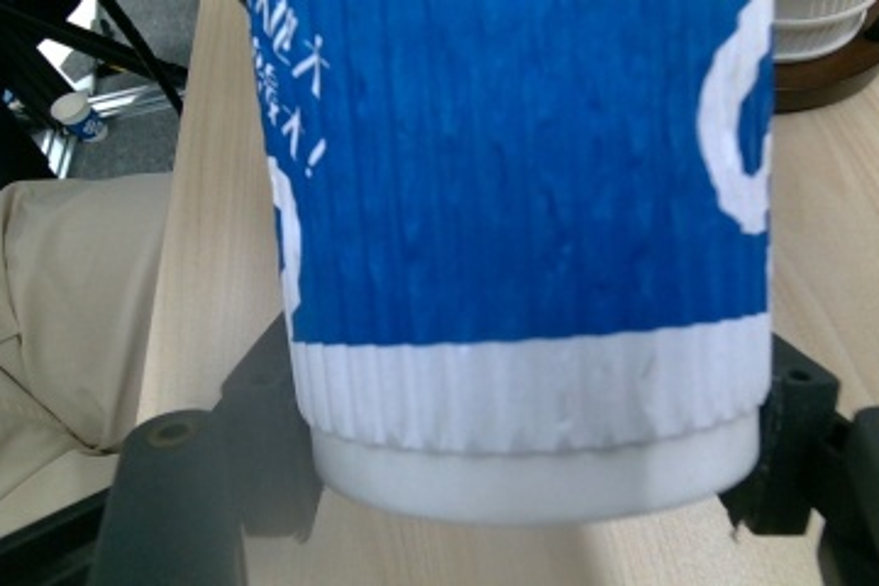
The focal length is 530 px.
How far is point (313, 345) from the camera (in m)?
0.068
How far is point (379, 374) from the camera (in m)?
0.063
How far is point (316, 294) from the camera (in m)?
0.066
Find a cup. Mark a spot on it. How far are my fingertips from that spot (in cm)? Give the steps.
Where the fingertips would meet: pixel (497, 323), depth ≈ 11.2 cm
Cup: pixel (518, 155), depth ≈ 5.6 cm
Forward = object depth - fingertip depth = 5.6 - 11.2 = -5.6 cm
Right of the fingertips ≈ -0.2 cm
Down from the fingertips ≈ -2.1 cm
Straight-line distance = √(forward² + right² + down²) = √((-5.6)² + (-0.2)² + (-2.1)²) = 6.0 cm
